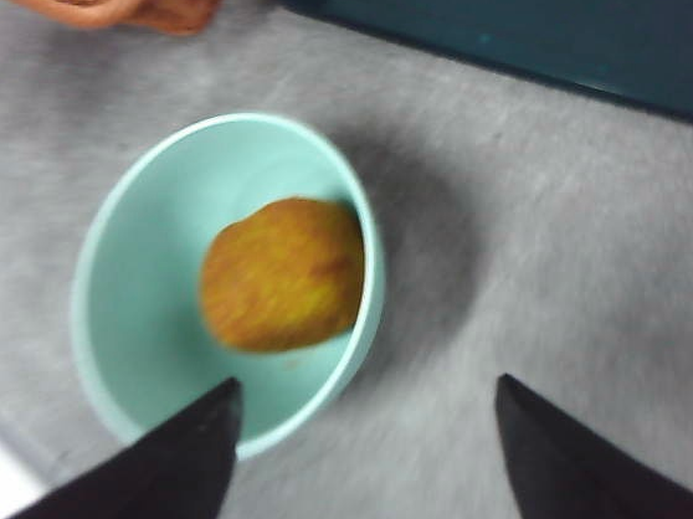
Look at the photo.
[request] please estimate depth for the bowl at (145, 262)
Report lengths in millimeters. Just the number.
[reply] 234
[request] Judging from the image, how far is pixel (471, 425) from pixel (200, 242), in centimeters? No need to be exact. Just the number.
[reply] 14
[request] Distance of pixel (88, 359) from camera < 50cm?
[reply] Yes.
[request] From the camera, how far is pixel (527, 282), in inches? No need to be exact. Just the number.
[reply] 8
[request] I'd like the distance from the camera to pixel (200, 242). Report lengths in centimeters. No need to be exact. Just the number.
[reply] 25
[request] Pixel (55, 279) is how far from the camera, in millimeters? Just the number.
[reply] 304
